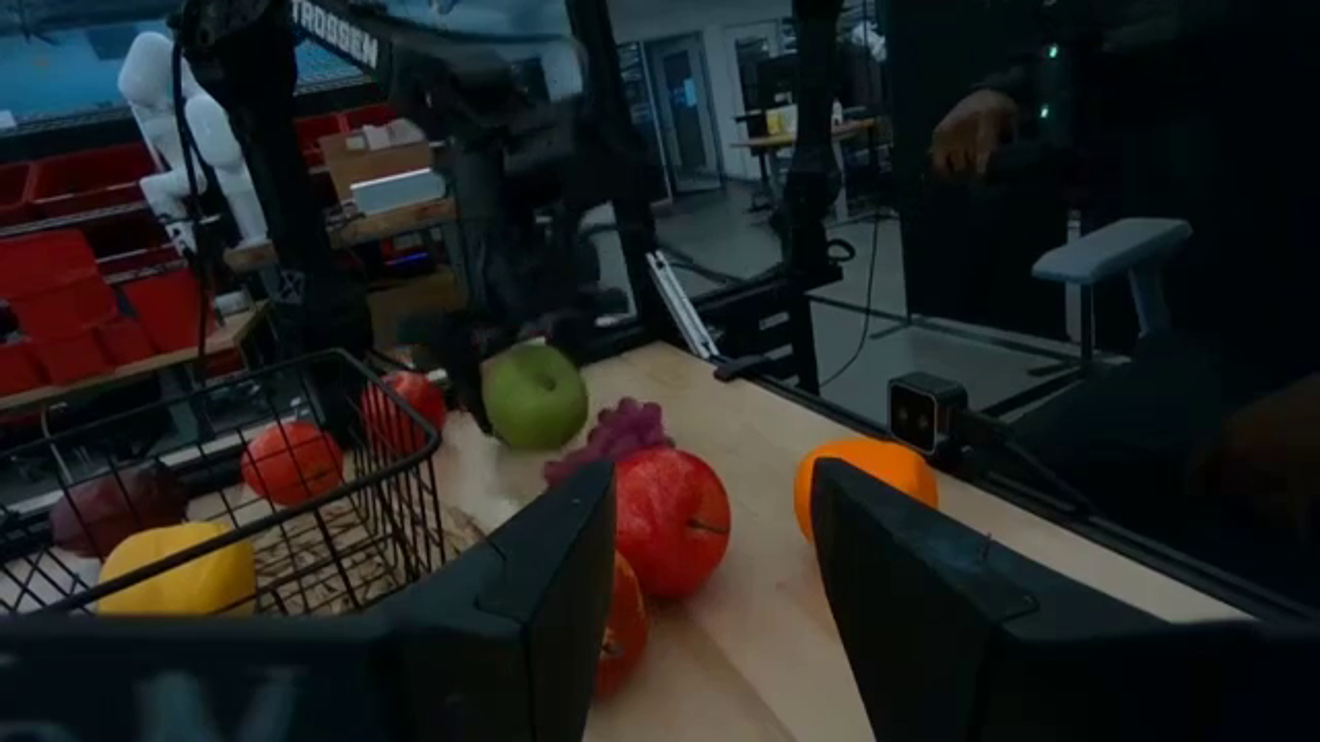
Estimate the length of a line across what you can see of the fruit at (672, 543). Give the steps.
Actual span ≈ 8.0 cm
Edges: (672, 450), (672, 596)
Apparent span = 596 − 450 = 146 px
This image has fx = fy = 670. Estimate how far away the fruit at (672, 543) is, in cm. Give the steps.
Depth = focal length × actual span / apparent span = 670 × 8.0 / 146 = 36.7 cm
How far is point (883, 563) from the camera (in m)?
0.080
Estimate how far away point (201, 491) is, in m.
0.685
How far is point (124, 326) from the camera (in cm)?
201.6
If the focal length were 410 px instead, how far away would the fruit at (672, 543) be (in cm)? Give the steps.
Depth = focal length × actual span / apparent span = 410 × 8.0 / 146 = 22.5 cm
